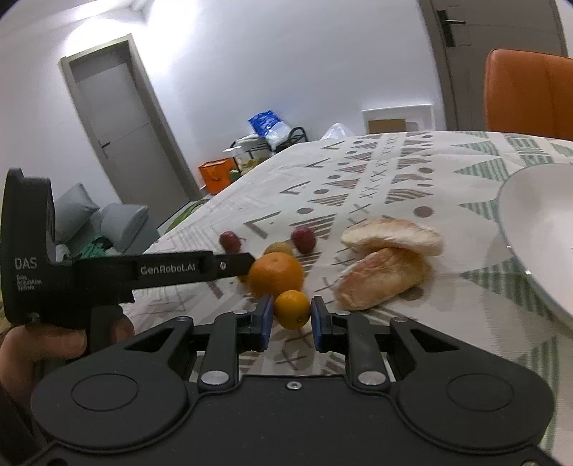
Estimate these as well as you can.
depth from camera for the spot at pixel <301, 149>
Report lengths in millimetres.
Approximately 529 mm.

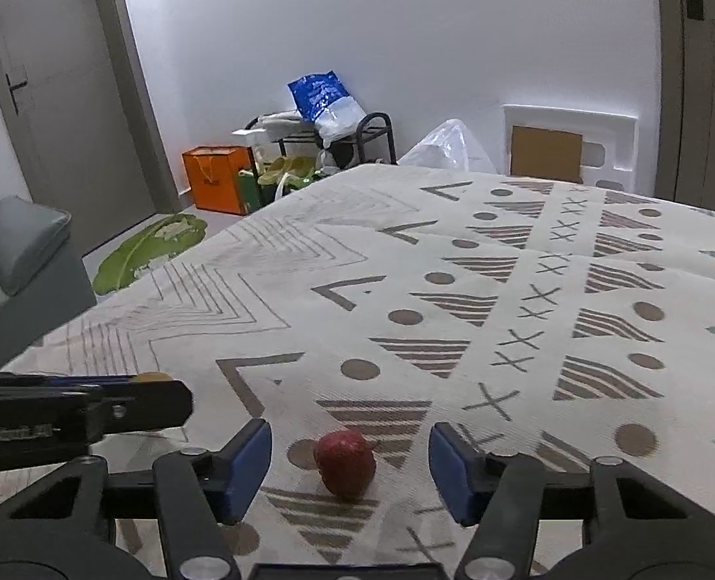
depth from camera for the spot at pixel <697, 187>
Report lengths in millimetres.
Approximately 1245 mm.

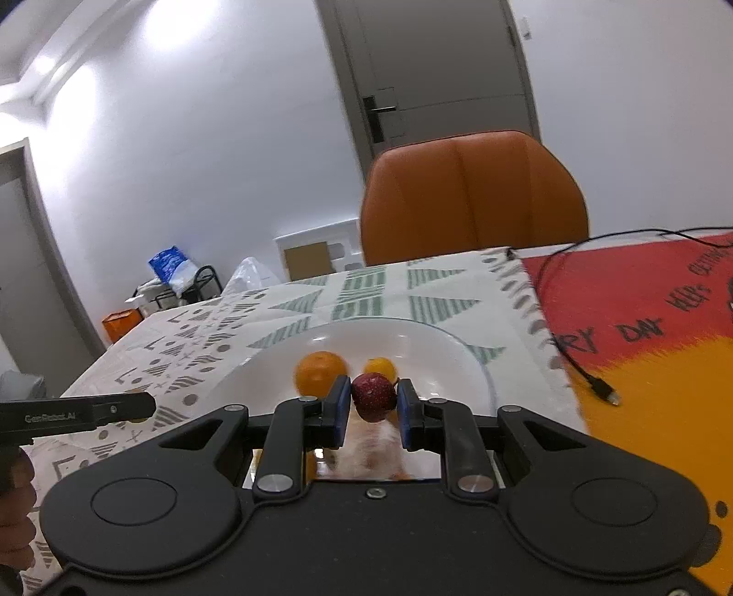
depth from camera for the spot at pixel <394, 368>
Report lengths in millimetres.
Approximately 251 mm.

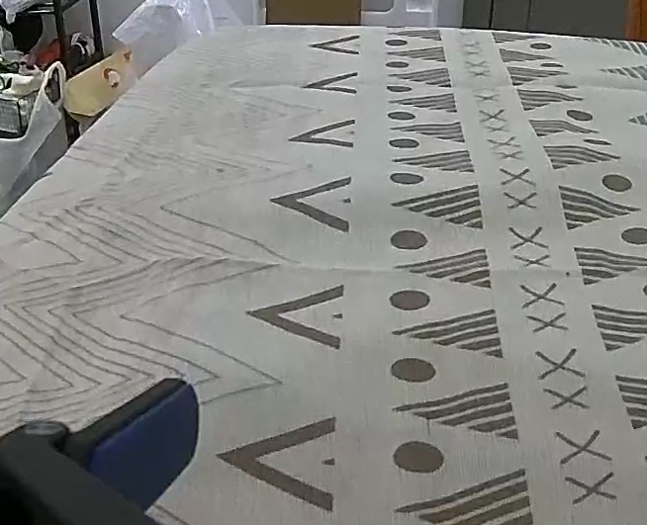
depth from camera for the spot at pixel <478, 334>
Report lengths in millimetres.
Approximately 325 mm.

